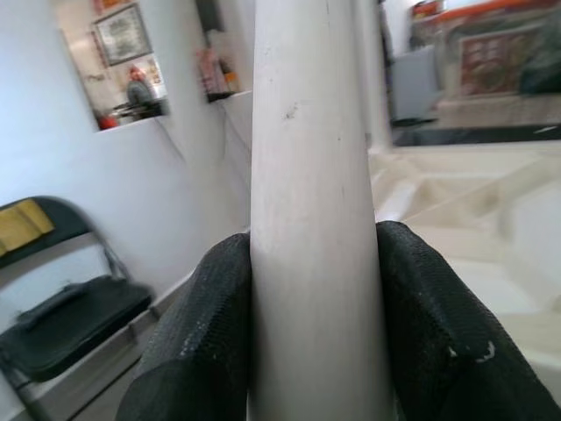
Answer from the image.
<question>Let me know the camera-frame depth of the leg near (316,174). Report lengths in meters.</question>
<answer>~0.078 m</answer>
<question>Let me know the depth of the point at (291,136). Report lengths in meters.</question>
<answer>~0.081 m</answer>
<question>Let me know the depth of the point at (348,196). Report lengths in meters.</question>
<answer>~0.079 m</answer>
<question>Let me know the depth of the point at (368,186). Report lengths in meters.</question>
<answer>~0.085 m</answer>
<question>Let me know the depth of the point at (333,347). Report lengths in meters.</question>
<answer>~0.070 m</answer>
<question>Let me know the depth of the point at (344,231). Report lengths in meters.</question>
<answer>~0.076 m</answer>
